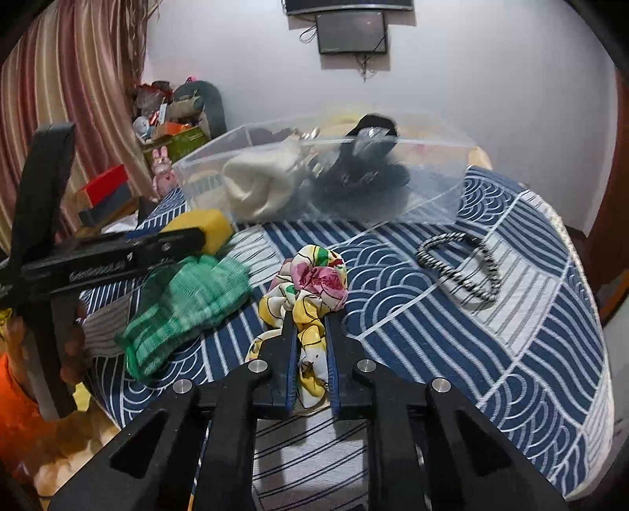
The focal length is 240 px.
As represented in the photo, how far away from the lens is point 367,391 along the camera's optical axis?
6.9 centimetres

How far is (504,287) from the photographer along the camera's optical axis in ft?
0.39

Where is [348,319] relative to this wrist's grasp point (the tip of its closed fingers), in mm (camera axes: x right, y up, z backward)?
(22, 4, -3)

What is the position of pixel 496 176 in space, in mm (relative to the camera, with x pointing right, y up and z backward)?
(213, 95, -199)

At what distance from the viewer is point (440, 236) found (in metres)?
0.16

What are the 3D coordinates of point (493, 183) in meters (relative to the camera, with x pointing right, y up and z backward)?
(0.190, 0.079, -0.185)

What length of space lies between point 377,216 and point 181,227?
0.544ft

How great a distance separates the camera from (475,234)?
15.6cm

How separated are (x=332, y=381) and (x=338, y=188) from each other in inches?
5.63

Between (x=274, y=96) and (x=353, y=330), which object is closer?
(x=353, y=330)

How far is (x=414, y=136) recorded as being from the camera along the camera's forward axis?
261mm

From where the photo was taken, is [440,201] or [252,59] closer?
[440,201]

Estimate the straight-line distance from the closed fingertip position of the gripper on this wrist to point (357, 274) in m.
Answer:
0.05

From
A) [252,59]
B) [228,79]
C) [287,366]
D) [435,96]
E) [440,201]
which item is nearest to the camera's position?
[287,366]

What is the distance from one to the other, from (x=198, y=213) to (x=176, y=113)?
1762 mm

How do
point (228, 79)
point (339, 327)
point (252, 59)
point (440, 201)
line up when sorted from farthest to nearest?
1. point (228, 79)
2. point (252, 59)
3. point (440, 201)
4. point (339, 327)

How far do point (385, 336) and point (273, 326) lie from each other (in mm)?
63

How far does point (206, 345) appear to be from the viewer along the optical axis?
136 millimetres

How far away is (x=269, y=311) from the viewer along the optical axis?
0.13m

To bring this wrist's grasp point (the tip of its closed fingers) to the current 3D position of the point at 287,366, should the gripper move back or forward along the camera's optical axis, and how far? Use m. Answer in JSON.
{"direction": "back", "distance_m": 0.049}

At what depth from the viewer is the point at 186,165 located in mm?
188

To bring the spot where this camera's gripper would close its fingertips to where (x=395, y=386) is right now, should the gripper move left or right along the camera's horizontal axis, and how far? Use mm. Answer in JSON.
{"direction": "right", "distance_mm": 27}

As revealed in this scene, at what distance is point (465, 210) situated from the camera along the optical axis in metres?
0.18

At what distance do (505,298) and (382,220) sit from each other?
115 mm

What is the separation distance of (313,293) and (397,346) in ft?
0.17

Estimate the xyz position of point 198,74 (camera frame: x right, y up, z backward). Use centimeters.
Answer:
(-81.8, 140.4, -129.3)
